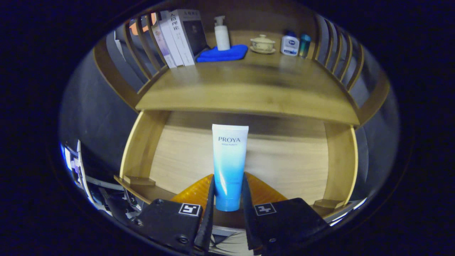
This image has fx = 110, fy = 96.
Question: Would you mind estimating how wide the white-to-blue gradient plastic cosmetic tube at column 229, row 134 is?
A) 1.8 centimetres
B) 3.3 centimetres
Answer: B

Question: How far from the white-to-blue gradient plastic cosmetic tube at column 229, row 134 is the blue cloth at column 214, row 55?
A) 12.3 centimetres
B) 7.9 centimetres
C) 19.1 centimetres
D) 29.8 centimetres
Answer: D

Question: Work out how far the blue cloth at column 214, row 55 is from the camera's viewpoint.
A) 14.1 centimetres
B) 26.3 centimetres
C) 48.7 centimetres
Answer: B

